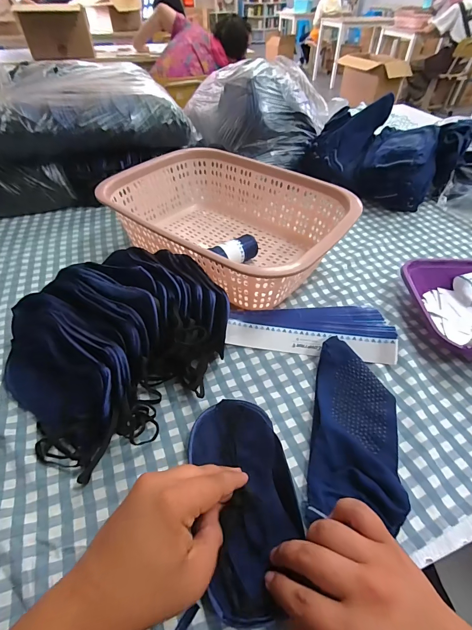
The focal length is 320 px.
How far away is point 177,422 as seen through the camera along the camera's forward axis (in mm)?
345

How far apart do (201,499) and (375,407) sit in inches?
8.61

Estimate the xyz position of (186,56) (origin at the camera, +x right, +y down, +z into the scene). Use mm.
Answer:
(-310, -1606, 1970)

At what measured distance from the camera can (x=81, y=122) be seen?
591 millimetres

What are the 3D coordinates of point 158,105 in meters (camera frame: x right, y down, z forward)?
(-0.159, -0.429, 0.646)

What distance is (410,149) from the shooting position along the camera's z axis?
0.594 meters

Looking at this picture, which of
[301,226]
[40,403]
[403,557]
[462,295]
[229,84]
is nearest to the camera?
[403,557]

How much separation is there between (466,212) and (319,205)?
0.378 meters

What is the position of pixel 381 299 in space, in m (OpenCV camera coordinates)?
(0.222, -0.023, 0.483)

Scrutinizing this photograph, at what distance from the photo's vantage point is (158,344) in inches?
13.40

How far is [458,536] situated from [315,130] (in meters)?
0.766

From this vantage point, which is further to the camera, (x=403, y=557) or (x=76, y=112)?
(x=76, y=112)

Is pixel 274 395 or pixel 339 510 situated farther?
pixel 274 395

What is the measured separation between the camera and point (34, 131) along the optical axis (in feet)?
1.825

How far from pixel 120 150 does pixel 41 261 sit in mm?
281

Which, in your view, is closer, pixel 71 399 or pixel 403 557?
pixel 403 557

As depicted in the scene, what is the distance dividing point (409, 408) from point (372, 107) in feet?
2.171

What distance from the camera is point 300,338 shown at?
1.368ft

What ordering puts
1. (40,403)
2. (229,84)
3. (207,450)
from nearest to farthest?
(207,450), (40,403), (229,84)

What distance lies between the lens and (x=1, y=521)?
28.0 centimetres

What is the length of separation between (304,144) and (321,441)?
650 mm

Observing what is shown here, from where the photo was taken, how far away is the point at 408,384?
1.234 feet

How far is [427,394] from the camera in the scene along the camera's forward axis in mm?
371
